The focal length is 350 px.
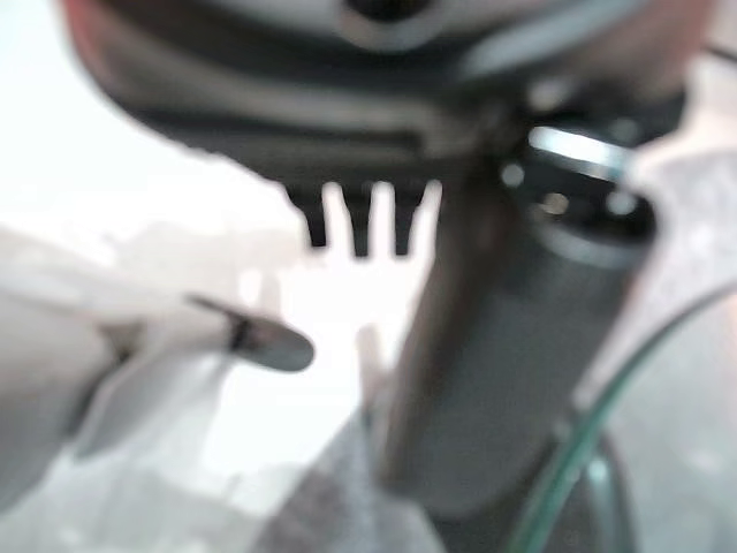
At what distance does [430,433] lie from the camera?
75mm

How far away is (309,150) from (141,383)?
137 millimetres

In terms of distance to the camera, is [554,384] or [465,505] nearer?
[554,384]

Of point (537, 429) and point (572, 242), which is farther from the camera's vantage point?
point (537, 429)

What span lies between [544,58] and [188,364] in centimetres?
29.6

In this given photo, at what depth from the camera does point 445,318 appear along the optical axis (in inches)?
2.40

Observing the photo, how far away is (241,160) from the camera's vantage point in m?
0.06

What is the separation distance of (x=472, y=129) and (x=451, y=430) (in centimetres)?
5.6

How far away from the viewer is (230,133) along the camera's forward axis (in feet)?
0.17

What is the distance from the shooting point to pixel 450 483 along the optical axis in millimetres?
84

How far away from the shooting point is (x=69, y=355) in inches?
4.44

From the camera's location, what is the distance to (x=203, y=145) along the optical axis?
0.182 ft

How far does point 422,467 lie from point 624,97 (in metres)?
0.08

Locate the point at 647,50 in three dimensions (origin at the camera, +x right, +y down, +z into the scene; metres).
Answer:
(0.030, -0.027, 0.039)

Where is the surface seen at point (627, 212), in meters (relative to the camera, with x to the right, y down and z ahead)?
(0.036, -0.012, 0.052)

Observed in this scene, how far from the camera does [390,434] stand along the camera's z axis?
0.09 m

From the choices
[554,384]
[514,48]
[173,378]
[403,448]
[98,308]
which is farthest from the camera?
[173,378]

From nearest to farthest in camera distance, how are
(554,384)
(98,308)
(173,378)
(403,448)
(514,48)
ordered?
(514,48) → (554,384) → (403,448) → (98,308) → (173,378)

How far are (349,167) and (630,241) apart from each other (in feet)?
0.15

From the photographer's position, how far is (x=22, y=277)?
145 millimetres

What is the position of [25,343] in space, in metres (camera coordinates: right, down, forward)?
(-0.106, 0.016, 0.102)

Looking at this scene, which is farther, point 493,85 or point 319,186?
point 319,186
